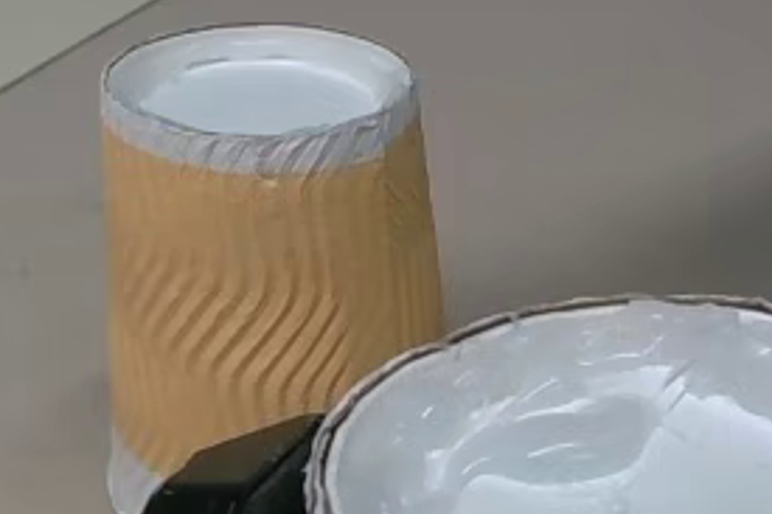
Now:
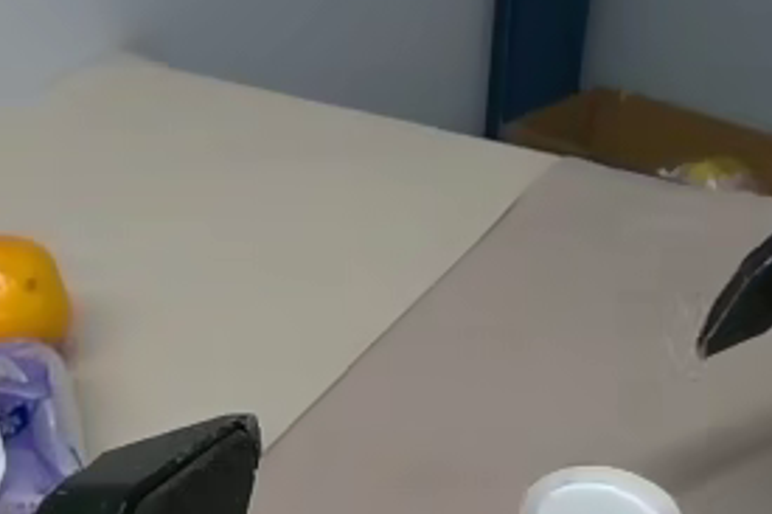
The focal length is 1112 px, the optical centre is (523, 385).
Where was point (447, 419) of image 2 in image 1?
hidden
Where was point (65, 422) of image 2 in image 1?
out of view
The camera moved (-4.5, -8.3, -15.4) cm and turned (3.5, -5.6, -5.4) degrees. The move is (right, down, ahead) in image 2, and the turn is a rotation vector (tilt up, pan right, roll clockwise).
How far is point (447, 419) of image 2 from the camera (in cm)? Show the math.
Match in image 1: hidden, so can't triangulate
Depth ≈ 51.9 cm
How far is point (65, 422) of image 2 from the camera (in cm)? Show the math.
Match in image 1: out of view, so can't triangulate
Depth ≈ 43.3 cm
